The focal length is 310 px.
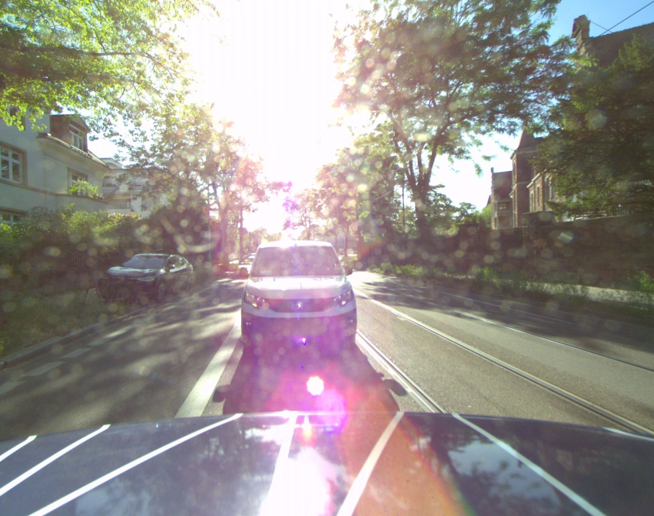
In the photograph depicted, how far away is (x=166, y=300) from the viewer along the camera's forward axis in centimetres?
1099

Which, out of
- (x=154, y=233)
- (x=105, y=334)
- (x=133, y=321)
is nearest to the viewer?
(x=105, y=334)

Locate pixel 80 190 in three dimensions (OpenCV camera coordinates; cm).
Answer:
(-1539, -421, 1790)

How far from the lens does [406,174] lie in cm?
1593

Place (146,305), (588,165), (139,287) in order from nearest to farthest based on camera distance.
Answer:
(139,287) < (146,305) < (588,165)

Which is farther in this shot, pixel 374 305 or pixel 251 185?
pixel 251 185

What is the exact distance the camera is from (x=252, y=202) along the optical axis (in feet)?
130

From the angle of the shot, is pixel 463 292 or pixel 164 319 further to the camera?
pixel 463 292

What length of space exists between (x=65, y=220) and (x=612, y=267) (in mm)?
23766

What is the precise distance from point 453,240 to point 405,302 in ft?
35.5

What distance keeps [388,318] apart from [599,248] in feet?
27.0

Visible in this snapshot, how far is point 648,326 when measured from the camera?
6.67 metres

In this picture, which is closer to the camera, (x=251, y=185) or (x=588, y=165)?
(x=588, y=165)

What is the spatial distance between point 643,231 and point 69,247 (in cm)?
2013

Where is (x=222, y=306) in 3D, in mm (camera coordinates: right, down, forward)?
(-3407, 1562, 9783)

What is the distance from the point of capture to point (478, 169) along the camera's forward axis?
18.2 meters

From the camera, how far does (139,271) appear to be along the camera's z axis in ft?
32.2

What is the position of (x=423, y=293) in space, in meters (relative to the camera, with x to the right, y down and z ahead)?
(3.59, 1.36, 12.53)

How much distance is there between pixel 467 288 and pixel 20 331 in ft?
42.0

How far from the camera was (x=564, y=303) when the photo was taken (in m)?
8.83

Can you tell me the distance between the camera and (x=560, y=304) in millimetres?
8783

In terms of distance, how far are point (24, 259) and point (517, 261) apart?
61.7ft

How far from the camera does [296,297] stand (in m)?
4.45
